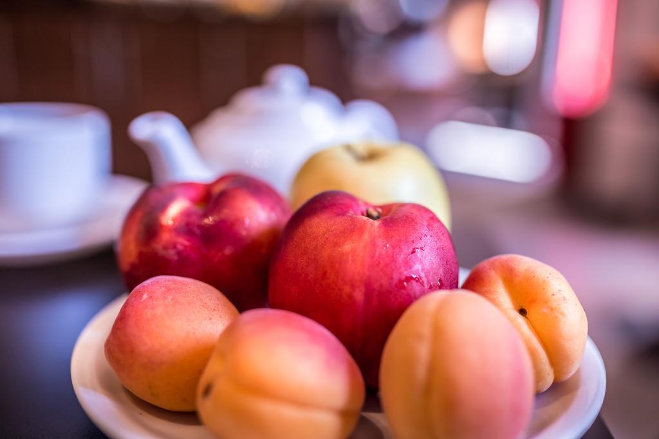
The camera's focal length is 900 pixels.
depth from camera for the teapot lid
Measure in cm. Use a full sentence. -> The estimated depth of the teapot lid from the camera is 60.0 cm.
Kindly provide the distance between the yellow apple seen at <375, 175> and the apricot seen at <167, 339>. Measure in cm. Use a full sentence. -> The real-world distance between the yellow apple seen at <375, 175> and the apricot seen at <167, 339> is approximately 17.3 cm.
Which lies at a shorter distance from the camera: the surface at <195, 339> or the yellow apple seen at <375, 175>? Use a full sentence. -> For the surface at <195, 339> versus the yellow apple seen at <375, 175>, closer to the camera is the surface at <195, 339>.
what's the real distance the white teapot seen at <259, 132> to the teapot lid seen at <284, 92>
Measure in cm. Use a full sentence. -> The direct distance between the white teapot seen at <259, 132> and the teapot lid seen at <284, 92> works out to 4.3 cm.
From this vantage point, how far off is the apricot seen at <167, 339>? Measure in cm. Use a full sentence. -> The distance from the camera to the apricot seen at <167, 339> is 35.6 cm.
